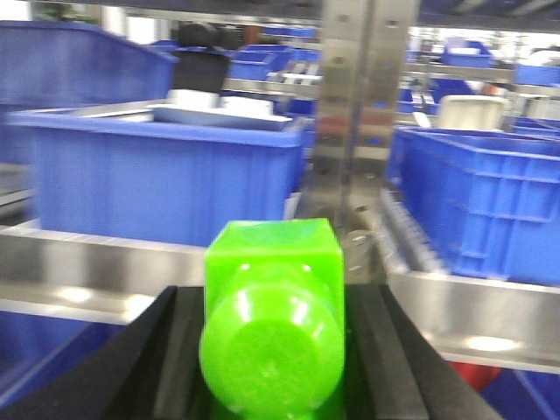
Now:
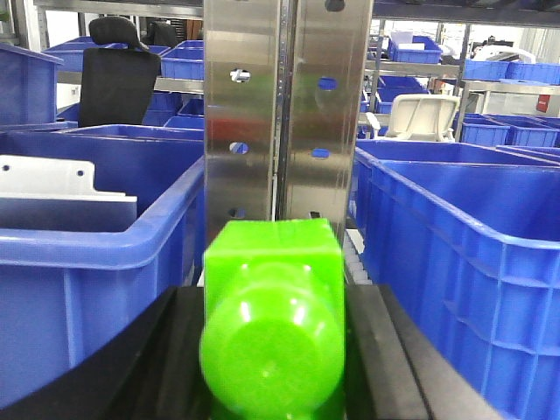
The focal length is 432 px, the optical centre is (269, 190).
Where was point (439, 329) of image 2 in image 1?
[448, 227]
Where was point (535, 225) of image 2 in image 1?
hidden
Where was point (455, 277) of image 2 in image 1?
[458, 191]
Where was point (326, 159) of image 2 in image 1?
[381, 113]
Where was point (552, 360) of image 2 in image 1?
[511, 232]
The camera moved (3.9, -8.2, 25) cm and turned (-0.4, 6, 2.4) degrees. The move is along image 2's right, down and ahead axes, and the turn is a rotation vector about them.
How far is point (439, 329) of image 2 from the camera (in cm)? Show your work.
Same point in image 1: (448, 227)
Lens distortion: small
Without the rotation = (448, 227) rotated by (0.4, -6, -2.4) degrees = (398, 216)
Parallax in y = 216 - 329 = -113 px
Pixels from centre = 216 - 190 = 26 px
Depth = (focal length · move down - pixels from centre · move ahead) / parallax = (432 · (-8.2) - 26 · 25) / (-113) = (-3542.4 - 650) / (-113) = -4192.4 / (-113) = 37.1 cm
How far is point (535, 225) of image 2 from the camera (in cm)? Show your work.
Same point in image 1: hidden, so can't triangulate
Depth by eye ≈ 70.1 cm
